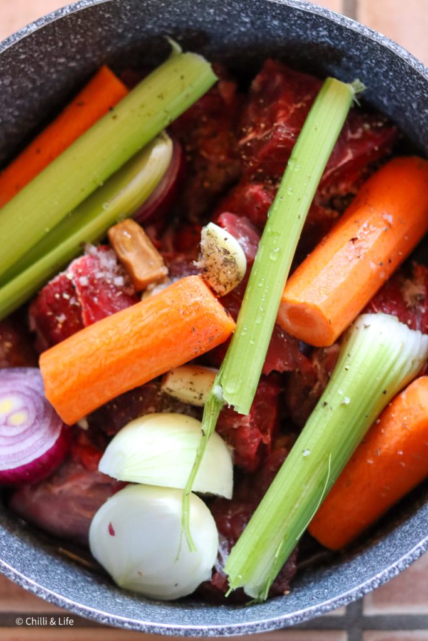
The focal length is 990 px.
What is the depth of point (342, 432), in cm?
45.7
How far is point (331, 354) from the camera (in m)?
0.476
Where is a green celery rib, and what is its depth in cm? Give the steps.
Location: (275, 261)
Endpoints: (188, 543), (339, 81)
Apparent span = sqrt((339 - 188)^2 + (543 - 81)^2) = 486 px
Physical span ≈ 22.5 cm
Depth = focal length * physical span / apparent span = 990 * 22.5 / 486 = 45.8 cm
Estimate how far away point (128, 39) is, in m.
0.482
